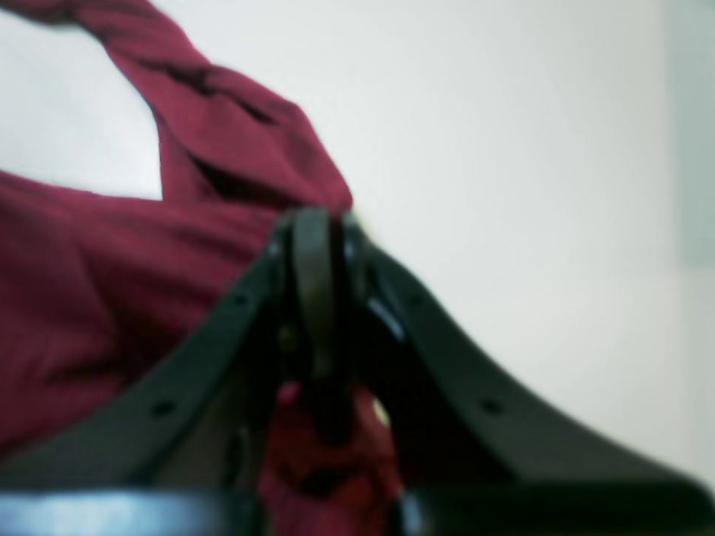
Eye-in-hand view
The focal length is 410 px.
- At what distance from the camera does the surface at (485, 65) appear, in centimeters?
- 28.3cm
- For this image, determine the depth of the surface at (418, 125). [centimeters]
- 25.8cm
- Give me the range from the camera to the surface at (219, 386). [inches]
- 2.4in
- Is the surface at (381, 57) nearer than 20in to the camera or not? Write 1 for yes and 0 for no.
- 1
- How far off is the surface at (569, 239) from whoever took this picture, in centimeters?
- 23.2cm
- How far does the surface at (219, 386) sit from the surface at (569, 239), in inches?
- 8.7in
